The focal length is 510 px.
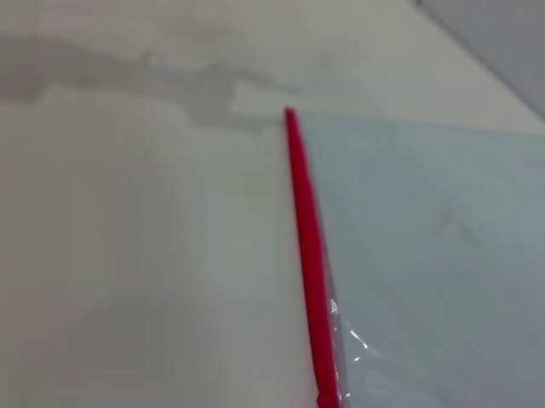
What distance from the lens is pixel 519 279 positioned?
0.31 m

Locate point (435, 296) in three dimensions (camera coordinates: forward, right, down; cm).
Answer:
(28.6, 8.7, 5.0)

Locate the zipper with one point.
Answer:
(308, 255)

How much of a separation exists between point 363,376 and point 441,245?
108 millimetres

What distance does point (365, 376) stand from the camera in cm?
24.3

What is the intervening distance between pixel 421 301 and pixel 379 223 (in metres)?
0.06

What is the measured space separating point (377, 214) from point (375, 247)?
0.03m

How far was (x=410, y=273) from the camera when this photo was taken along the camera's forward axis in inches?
11.53

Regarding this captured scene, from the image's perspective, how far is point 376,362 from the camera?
250mm

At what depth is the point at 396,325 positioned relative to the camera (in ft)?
0.88

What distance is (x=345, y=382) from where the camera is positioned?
0.787 feet

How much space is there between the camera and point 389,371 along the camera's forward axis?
0.25 meters

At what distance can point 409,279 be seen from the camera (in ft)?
0.95

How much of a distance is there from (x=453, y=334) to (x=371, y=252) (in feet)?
0.20

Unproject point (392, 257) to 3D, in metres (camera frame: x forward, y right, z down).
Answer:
(0.298, 0.066, 0.031)
